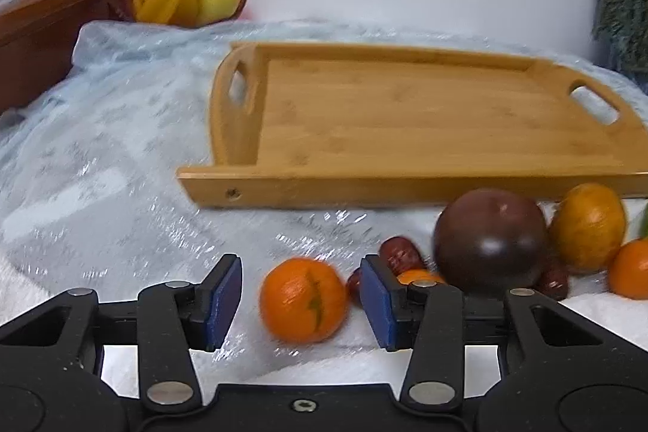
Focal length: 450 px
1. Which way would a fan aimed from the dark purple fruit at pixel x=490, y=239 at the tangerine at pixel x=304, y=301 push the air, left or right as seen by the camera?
left
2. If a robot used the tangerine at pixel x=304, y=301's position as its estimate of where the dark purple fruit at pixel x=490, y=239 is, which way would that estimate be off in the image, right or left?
left
